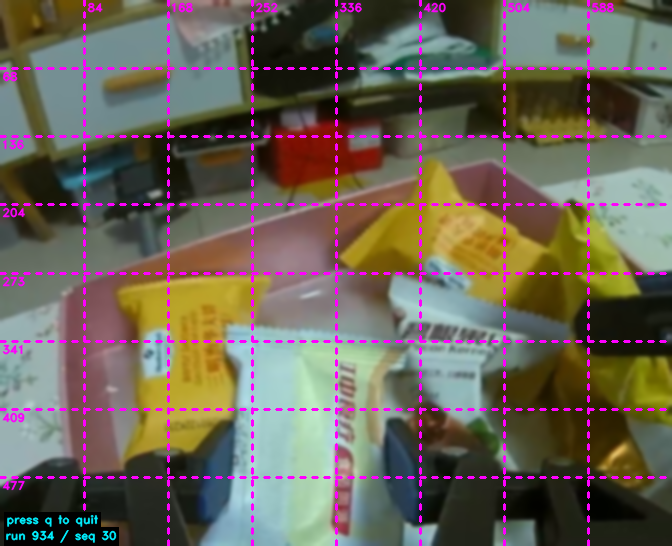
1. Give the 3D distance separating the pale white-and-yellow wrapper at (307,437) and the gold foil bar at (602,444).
114 millimeters
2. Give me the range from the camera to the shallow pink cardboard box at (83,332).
211 millimeters
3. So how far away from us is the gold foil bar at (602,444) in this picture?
160 millimeters
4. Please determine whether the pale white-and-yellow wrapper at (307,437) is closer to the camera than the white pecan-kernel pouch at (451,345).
yes
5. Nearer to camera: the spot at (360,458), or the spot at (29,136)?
the spot at (360,458)
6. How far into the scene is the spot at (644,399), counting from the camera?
134 millimeters
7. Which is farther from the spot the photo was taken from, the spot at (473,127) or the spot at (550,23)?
the spot at (473,127)
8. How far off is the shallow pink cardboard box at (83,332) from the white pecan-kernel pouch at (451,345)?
166 millimeters
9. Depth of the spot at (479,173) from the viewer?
282 millimeters
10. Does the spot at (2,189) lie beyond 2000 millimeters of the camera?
no
